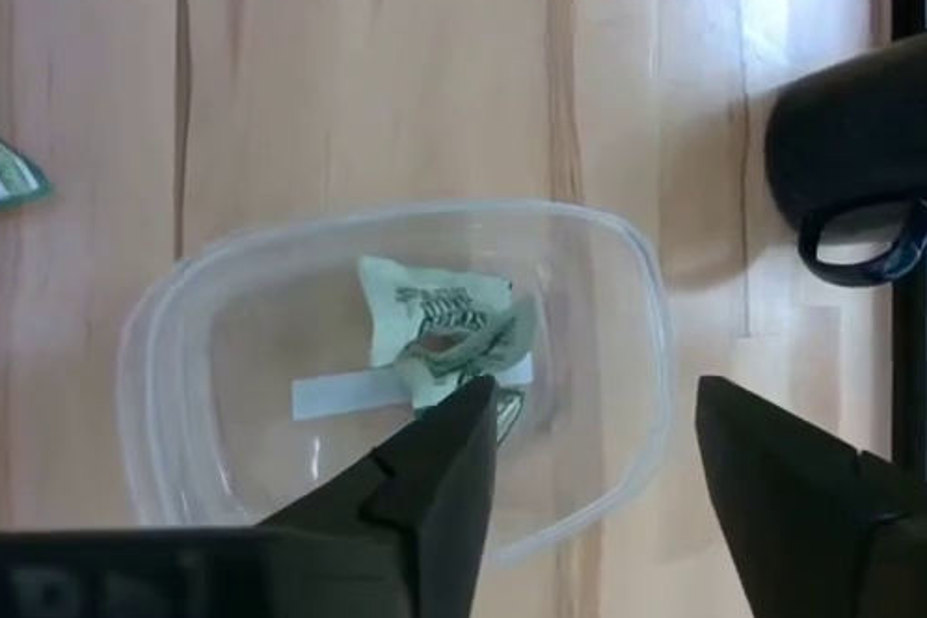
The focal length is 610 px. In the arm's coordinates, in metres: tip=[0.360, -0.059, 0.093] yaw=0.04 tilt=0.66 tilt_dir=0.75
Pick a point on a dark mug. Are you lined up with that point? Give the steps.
Dark mug: at (914, 147)
Spot straight below the gripper: (424, 377)
Gap right in the picture ~ 0.174 m
Gap up in the picture ~ 0.086 m
Picture right, in the arm's axes = (cos(yaw), sin(yaw)) = (cos(0.04), sin(0.04)) = (0.999, 0.040)
Picture up, in the arm's axes = (-sin(yaw), cos(yaw)) = (-0.040, 0.999)
Move = gap right * picture right + gap up * picture up = 0.174 * (0.999, 0.040) + 0.086 * (-0.040, 0.999) = (0.170, 0.093) m
New position = tip + move = (0.360, -0.059) + (0.170, 0.093) = (0.530, 0.034) m
Length of the move = sqrt(0.170**2 + 0.093**2) = 0.194 m
Lined up (within 0.02 m)? 0.194 >= 0.02, so no
